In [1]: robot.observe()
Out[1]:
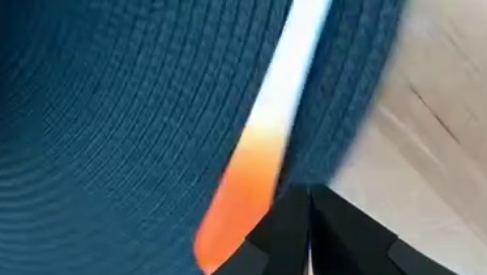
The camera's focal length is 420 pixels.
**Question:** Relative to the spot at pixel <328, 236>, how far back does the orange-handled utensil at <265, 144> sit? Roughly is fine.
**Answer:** 39 millimetres

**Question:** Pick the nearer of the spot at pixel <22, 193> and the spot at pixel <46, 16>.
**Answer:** The spot at pixel <46, 16>

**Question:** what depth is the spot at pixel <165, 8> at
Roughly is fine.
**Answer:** 131 millimetres

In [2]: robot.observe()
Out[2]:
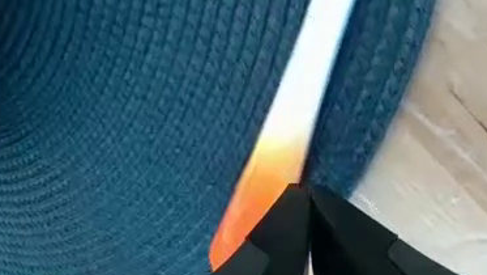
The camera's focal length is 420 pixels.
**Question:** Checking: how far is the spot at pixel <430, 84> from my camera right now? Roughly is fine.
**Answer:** 99 millimetres

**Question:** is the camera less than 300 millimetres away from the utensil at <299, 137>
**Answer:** Yes

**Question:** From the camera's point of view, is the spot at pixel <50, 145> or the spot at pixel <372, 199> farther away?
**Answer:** The spot at pixel <50, 145>

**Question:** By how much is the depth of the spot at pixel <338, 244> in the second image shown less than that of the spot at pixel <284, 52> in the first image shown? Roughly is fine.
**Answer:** 38 millimetres

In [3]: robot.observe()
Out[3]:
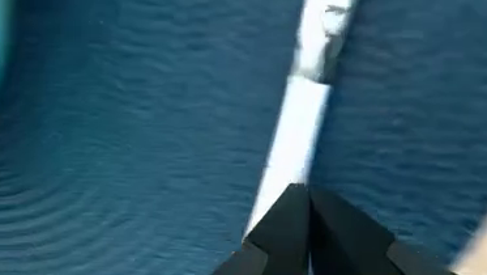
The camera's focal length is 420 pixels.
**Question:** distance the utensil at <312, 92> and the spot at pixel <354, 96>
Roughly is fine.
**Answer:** 11 millimetres

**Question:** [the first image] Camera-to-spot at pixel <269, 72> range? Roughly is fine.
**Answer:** 115 millimetres

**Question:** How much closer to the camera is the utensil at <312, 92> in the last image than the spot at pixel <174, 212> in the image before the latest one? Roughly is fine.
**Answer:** 36 millimetres

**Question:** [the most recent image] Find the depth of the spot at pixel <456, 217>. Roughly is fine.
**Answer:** 105 millimetres

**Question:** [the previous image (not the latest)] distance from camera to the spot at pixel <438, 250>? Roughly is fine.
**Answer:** 108 millimetres

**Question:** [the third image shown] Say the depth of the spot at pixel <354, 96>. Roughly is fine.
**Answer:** 105 millimetres

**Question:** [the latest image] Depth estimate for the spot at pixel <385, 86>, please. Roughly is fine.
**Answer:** 102 millimetres

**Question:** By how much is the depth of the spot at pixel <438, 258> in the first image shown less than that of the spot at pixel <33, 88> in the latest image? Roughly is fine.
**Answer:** 31 millimetres

